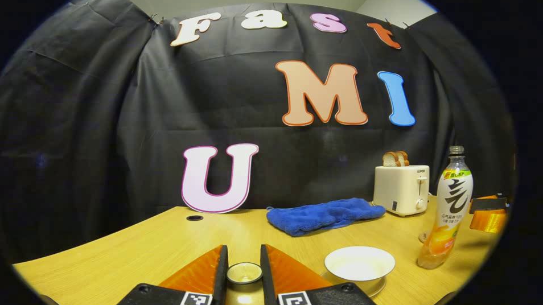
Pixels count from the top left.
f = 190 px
3D dist the point at column 389, row 210 to the table at column 120, row 253 (mm): 800
camera proximity the point at column 389, row 210 vs the table at column 120, row 253: table at column 120, row 253
distance camera to the point at column 227, row 168 (mm): 757
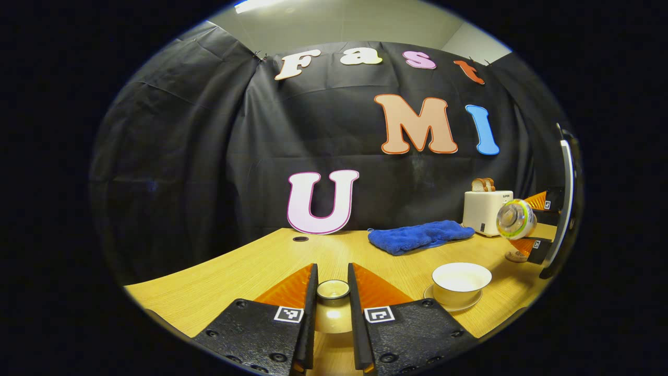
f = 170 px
3D dist the wooden table at column 219, row 277 to the blue towel at column 420, row 235 (mm): 513
camera proximity the point at column 388, row 154 vs the wooden table at column 219, row 277: wooden table at column 219, row 277
distance camera to the blue towel at column 420, row 235 (mm): 423
